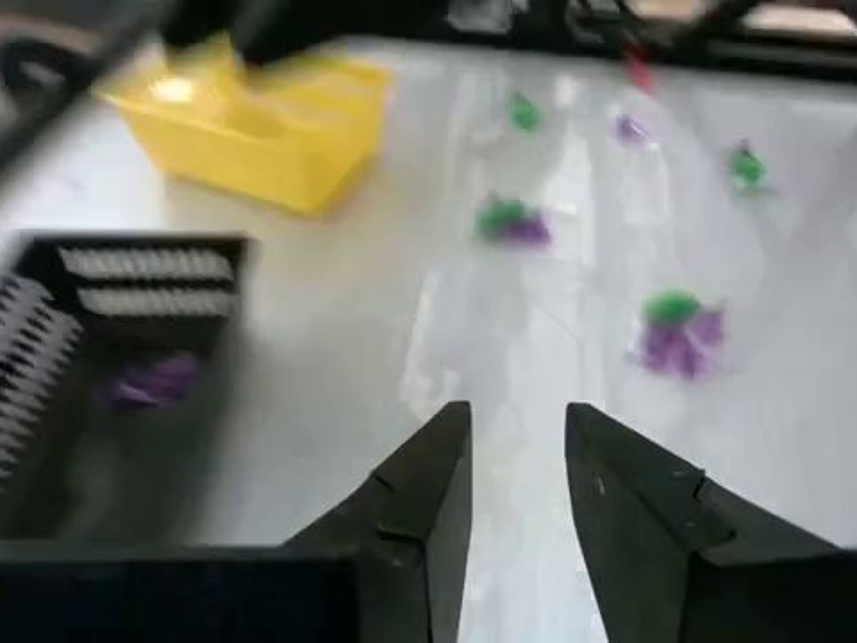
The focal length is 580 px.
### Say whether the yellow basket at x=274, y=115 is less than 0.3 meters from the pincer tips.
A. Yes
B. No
B.

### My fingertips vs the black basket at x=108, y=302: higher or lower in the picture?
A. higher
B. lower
B.

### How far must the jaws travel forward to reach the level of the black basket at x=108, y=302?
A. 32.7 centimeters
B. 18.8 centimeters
B.

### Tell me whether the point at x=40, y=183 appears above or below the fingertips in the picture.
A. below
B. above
B.

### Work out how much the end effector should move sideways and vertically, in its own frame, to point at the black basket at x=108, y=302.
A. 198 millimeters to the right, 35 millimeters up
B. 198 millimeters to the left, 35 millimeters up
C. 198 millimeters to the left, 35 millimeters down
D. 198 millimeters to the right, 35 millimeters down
C.

